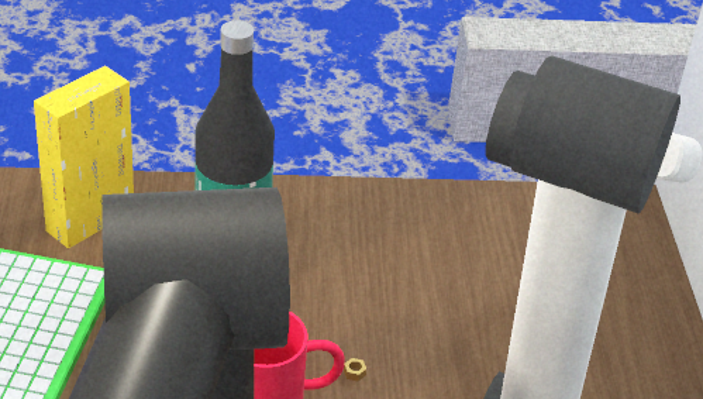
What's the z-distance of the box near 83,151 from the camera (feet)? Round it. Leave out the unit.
4

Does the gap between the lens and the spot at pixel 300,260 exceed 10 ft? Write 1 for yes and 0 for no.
0

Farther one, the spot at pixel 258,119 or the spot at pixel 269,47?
spot at pixel 269,47

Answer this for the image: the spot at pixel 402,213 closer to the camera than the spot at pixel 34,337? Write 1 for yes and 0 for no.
0

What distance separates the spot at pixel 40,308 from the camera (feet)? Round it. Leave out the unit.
4

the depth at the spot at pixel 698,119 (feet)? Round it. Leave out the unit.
5

